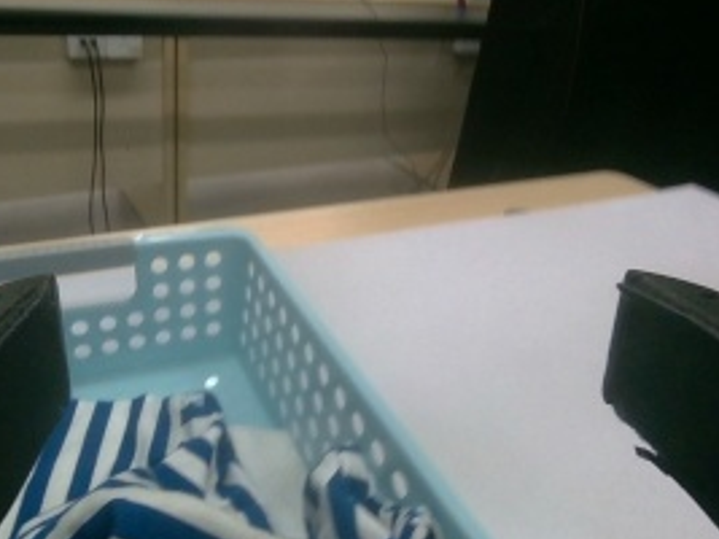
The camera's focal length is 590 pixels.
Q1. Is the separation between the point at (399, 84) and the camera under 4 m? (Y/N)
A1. Y

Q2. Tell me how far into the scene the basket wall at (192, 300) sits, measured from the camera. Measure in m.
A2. 0.33 m

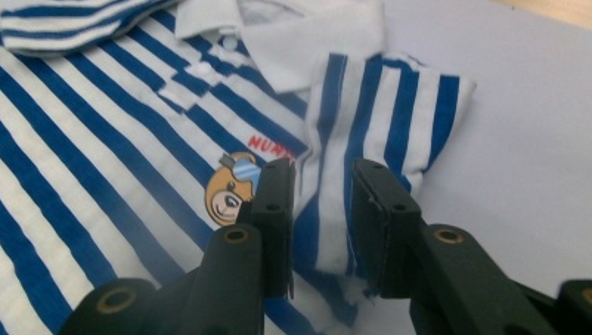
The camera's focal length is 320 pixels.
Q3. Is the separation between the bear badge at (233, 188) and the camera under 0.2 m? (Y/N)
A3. Y

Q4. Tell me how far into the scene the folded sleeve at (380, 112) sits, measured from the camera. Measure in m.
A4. 0.15 m

